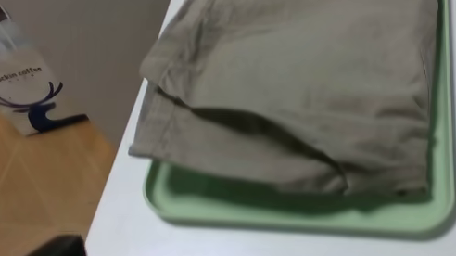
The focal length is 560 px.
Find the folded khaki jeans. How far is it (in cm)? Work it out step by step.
Location: (304, 82)
Edge pixels: (142, 62), (434, 76)
Size in the image = √((434 - 142)² + (76 - 62)²) = 292 px
True size ≈ 26.0 cm
Depth = focal length × true size / size in the image = 560 × 26.0 / 292 = 49.9 cm
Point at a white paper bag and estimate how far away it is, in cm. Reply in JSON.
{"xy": [27, 76], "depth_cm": 132.3}
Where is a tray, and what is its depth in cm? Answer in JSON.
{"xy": [442, 175], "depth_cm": 46.5}
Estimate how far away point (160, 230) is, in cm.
47.1
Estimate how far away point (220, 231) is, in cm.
46.5
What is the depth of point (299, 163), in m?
0.450
